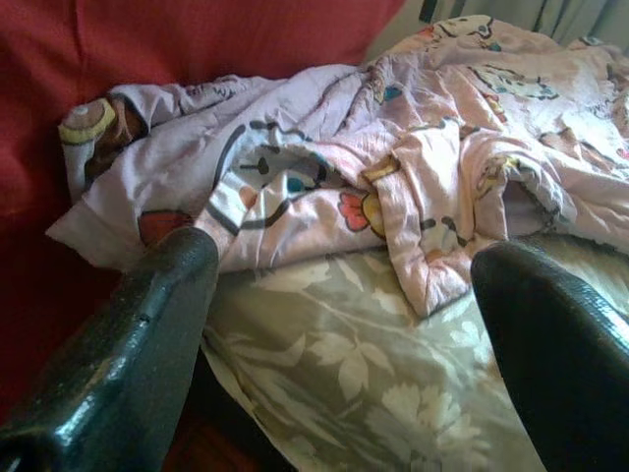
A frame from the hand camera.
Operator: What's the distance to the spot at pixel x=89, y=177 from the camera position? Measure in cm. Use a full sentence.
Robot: Looking through the camera, the spot at pixel x=89, y=177 is about 43.7 centimetres away.
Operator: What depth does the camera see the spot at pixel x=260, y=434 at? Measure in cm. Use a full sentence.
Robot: From where the picture was taken, the spot at pixel x=260, y=434 is about 55.9 centimetres away.
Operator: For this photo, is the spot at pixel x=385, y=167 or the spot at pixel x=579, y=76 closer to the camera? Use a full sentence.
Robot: Of the spot at pixel x=385, y=167 and the spot at pixel x=579, y=76, nearest the camera position is the spot at pixel x=385, y=167.
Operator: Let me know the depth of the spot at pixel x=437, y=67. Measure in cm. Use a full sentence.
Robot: The z-distance from the camera to the spot at pixel x=437, y=67 is 90.5 centimetres.
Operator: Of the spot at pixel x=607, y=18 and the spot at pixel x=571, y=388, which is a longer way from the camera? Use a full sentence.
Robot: Ranking the spot at pixel x=607, y=18 and the spot at pixel x=571, y=388 by depth, the farther comes out as the spot at pixel x=607, y=18.
